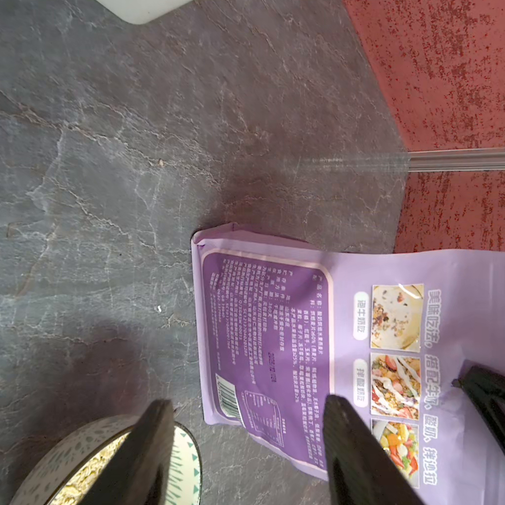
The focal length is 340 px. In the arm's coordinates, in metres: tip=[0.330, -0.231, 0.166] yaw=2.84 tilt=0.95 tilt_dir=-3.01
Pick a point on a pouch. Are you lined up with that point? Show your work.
Pouch: pixel (265, 321)
Spot straight below the gripper: (35, 301)
Offset right in the picture ~ 0.115 m
Offset up in the picture ~ -0.028 m
Picture right, in the arm's axes = (cos(yaw), sin(yaw)) = (cos(2.84), sin(2.84)) = (-0.955, 0.297)
Picture up, in the arm's axes = (-sin(yaw), cos(yaw)) = (-0.297, -0.955)
Move = offset right * picture right + offset up * picture up = 0.115 * (-0.955, 0.297) + (-0.028) * (-0.297, -0.955) = (-0.102, 0.061) m
Target = tip + move = (0.330, -0.231) + (-0.102, 0.061) = (0.228, -0.170) m
Length of the move = sqrt((-0.102)**2 + 0.061**2) = 0.119 m
Lined up (within 0.02 m)? 0.119 >= 0.02, so no
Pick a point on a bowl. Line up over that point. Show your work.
Bowl: pixel (64, 460)
Spot straight below the gripper: (35, 301)
Offset right in the picture ~ -0.009 m (measured in the arm's xy plane; from this camera angle, the point appears right of the landing spot)
Offset up in the picture ~ -0.061 m
Picture right, in the arm's axes = (cos(yaw), sin(yaw)) = (cos(2.84), sin(2.84)) = (-0.955, 0.297)
Picture up, in the arm's axes = (-sin(yaw), cos(yaw)) = (-0.297, -0.955)
Move = offset right * picture right + offset up * picture up = -0.009 * (-0.955, 0.297) + (-0.061) * (-0.297, -0.955) = (0.027, 0.056) m
Target = tip + move = (0.330, -0.231) + (0.027, 0.056) = (0.357, -0.175) m
Length of the move = sqrt(0.027**2 + 0.056**2) = 0.062 m
Lined up to begin with (within 0.02 m)? 0.062 >= 0.02, so no
